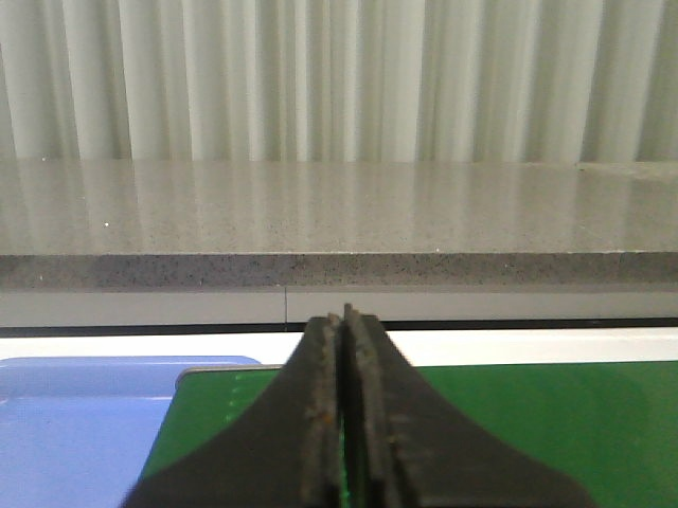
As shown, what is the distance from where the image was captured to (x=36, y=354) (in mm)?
541

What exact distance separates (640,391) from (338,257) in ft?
0.997

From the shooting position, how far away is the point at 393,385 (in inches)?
3.26

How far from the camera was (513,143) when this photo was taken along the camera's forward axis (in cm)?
107.3

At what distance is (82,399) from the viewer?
0.462m

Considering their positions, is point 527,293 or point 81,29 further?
point 81,29

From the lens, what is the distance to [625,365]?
1.313ft

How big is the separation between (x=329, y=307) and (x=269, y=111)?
2.031 feet

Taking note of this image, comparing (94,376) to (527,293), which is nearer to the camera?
(94,376)

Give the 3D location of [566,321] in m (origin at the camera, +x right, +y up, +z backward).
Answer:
(0.264, -0.106, -0.611)

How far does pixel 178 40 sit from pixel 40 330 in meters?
0.675

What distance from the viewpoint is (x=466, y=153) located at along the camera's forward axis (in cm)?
109.7

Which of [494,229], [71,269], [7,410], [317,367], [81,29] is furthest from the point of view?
[81,29]

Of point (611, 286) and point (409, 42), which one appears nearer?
point (611, 286)

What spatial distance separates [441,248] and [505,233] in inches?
4.18

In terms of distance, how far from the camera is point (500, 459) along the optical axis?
0.205ft

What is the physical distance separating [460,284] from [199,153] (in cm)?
71.5

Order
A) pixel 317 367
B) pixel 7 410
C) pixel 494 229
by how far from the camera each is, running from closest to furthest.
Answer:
1. pixel 317 367
2. pixel 7 410
3. pixel 494 229

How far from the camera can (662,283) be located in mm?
599

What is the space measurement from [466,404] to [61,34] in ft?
3.508

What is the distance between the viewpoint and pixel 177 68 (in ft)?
3.492

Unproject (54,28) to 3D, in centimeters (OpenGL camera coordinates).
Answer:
(-56.4, 40.1, -103.5)

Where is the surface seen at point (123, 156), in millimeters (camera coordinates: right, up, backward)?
(-467, 161, -1127)
